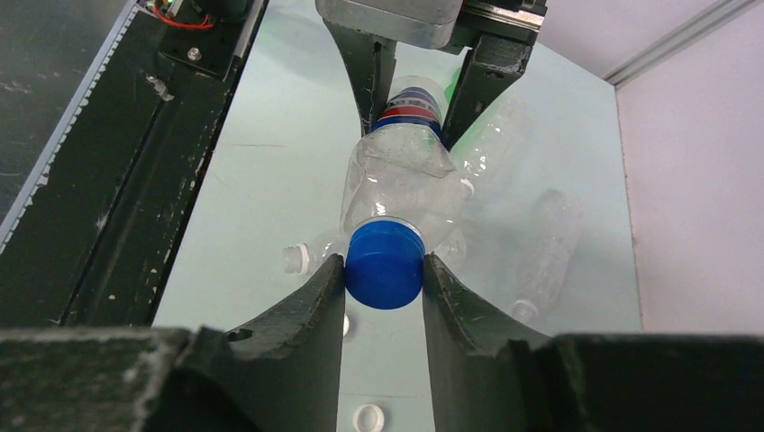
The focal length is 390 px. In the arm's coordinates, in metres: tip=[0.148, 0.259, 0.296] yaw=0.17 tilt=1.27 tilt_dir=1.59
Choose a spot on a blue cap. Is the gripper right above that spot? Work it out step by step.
Blue cap: pixel (386, 251)
Where the gripper would land: (383, 263)
Gap right in the picture ≈ -0.006 m
Gap up in the picture ≈ 0.000 m
Picture right, in the arm's axes = (cos(yaw), sin(yaw)) = (cos(0.17), sin(0.17)) = (0.986, 0.169)
Picture up, in the arm's axes = (-sin(yaw), cos(yaw)) = (-0.169, 0.986)
Move = gap right × picture right + gap up × picture up = -0.006 × (0.986, 0.169) + 0.000 × (-0.169, 0.986) = (-0.006, -0.001) m
Goal = tip + move = (0.148, 0.259) + (-0.006, -0.001) = (0.142, 0.258) m
Length of the move = √((-0.006)² + (-0.001)²) = 0.006 m
Lined up (within 0.02 m)? 0.006 < 0.02, so yes
